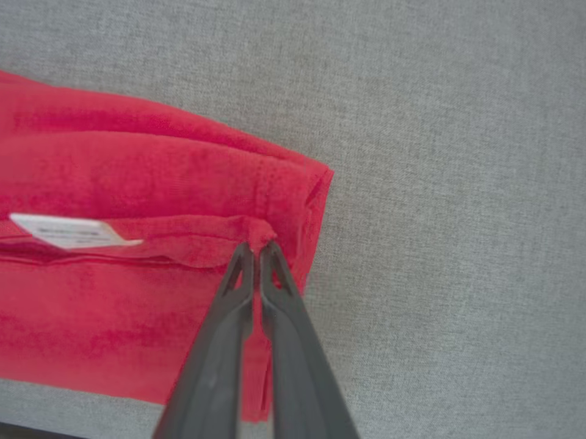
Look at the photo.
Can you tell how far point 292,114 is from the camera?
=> ~13.8 cm
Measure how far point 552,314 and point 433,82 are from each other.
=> ~13.4 cm
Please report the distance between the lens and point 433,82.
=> ~15.1 cm
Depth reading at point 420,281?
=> ~14.7 cm
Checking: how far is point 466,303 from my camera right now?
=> ~15.1 cm
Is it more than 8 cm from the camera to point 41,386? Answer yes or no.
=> Yes
